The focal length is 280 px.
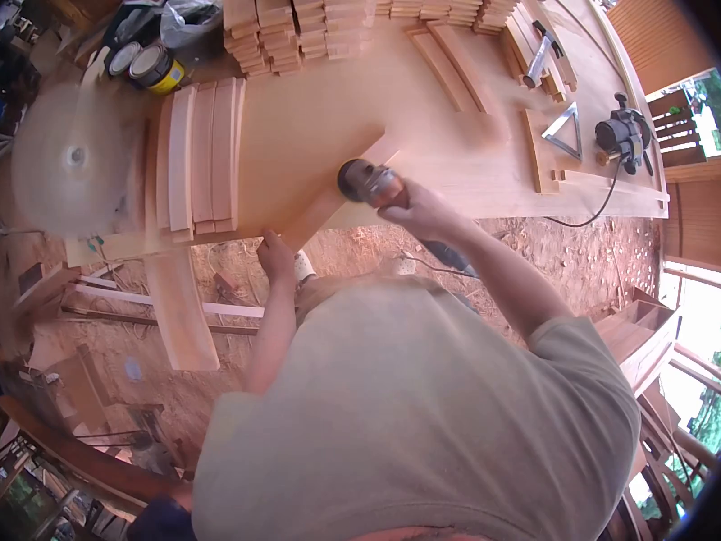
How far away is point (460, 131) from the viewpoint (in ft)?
1.814

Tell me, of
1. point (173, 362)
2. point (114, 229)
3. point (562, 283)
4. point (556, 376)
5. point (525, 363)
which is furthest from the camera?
point (562, 283)

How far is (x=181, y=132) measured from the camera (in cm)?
44.0

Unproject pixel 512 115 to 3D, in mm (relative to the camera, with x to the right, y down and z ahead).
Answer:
(389, -379, 534)

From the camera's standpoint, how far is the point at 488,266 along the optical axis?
1.204 ft

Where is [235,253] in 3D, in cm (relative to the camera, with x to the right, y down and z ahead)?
(-63.4, -8.4, 131.2)

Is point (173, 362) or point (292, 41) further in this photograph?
point (173, 362)

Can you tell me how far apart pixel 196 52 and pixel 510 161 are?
2.782ft

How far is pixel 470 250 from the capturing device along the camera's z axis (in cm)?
37.8

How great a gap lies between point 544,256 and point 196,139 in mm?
1774

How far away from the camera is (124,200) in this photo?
1.472ft

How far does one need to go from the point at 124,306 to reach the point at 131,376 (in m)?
0.458

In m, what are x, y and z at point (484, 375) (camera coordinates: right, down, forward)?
(0.113, 0.094, 0.217)

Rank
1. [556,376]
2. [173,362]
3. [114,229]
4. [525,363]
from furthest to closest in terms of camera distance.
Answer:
[173,362]
[114,229]
[525,363]
[556,376]

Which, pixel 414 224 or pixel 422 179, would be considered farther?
pixel 422 179

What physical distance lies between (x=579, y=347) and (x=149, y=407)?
198.4cm

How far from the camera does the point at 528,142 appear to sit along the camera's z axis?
1.803ft

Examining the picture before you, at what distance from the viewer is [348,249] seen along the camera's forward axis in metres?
1.345

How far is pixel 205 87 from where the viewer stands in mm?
457

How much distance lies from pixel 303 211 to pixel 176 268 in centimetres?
33.0

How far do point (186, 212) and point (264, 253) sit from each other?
19.0cm

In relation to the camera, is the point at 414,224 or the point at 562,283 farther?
the point at 562,283

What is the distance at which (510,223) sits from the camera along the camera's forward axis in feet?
4.471
